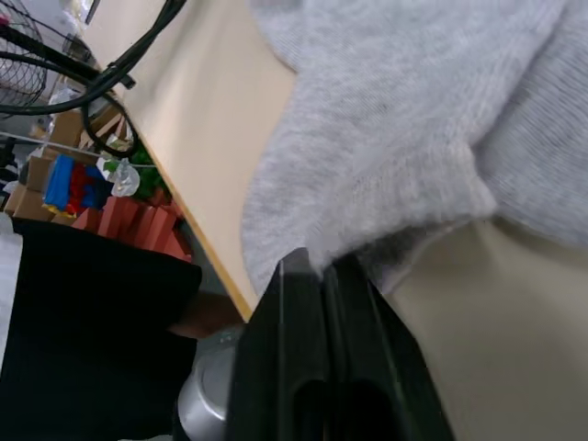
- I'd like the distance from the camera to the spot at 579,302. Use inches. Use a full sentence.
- The spot at 579,302 is at a depth of 3.0 in.
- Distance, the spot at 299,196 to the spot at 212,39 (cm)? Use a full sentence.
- A string stretched from the spot at 299,196 to the spot at 212,39 would measure 16.7 cm.
